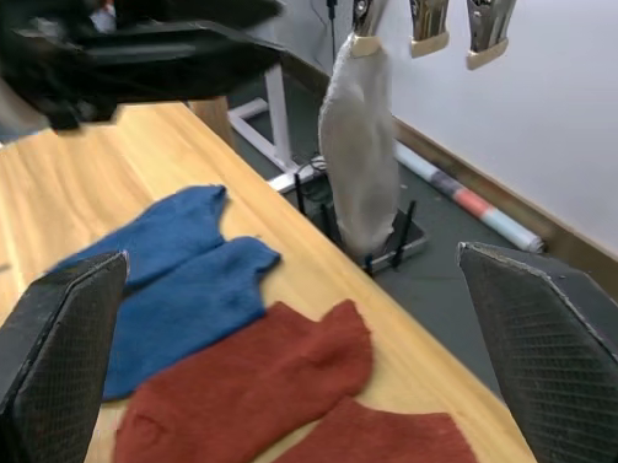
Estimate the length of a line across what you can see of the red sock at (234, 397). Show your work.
True size ≈ 7.8 cm
Edges: (206, 349), (265, 448)
Size in pixels = √((265 - 206)² + (448 - 349)²) = 115 px
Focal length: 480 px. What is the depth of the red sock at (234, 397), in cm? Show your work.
Depth = focal length · true size / size in pixels = 480 · 7.8 / 115 = 32.6 cm
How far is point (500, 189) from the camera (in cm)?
117.8
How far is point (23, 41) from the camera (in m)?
0.17
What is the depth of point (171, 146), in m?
0.55
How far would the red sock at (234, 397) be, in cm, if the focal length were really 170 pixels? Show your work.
Depth = focal length · true size / size in pixels = 170 · 7.8 / 115 = 11.5 cm
